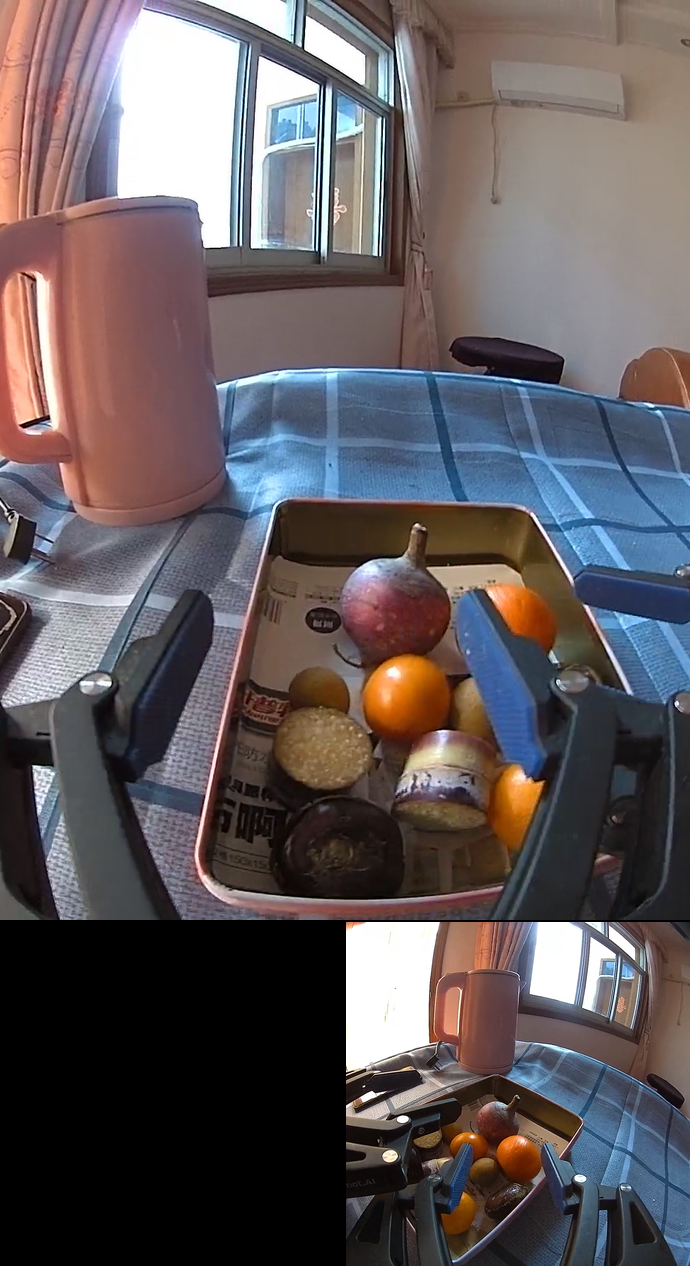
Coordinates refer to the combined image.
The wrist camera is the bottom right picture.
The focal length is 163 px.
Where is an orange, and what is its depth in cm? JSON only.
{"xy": [518, 1157], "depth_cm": 13.3}
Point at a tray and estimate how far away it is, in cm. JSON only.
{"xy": [567, 1131], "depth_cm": 20.0}
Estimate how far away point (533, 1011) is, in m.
1.010
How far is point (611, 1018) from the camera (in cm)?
127.8
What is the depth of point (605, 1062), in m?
1.540
